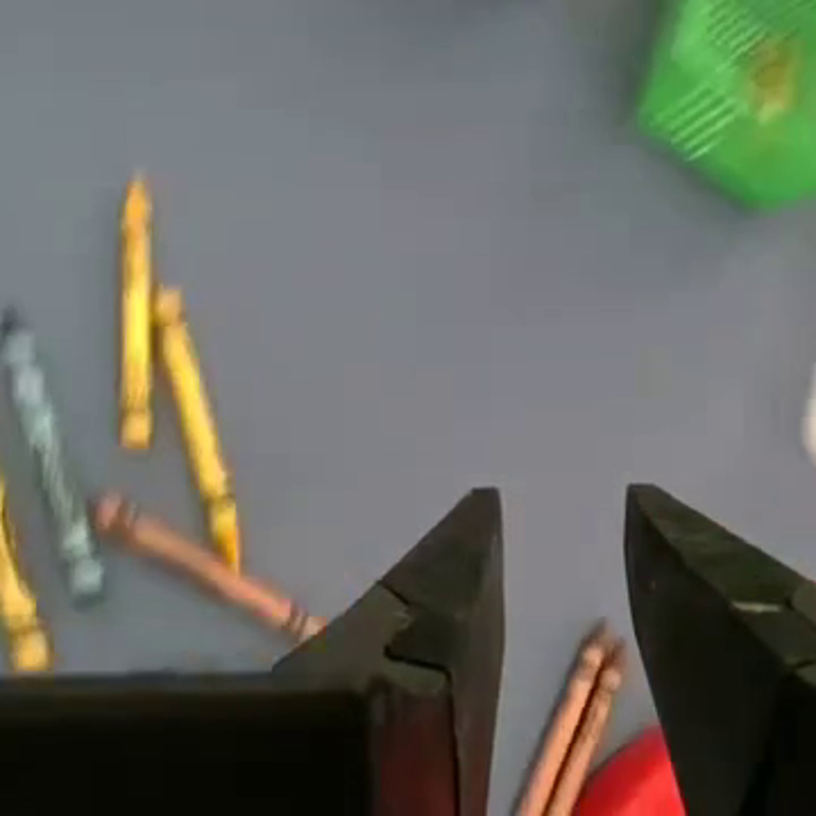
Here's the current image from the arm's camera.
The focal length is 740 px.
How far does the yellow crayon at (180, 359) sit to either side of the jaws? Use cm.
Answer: Just about 11.0 cm to the left.
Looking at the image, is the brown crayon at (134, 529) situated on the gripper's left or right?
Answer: From what I can see, left.
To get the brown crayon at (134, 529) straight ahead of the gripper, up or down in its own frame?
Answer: Shift down.
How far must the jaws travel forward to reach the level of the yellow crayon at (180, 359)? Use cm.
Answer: 13.4 cm.
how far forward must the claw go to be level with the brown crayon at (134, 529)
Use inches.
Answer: About 3.9 in along the axis.
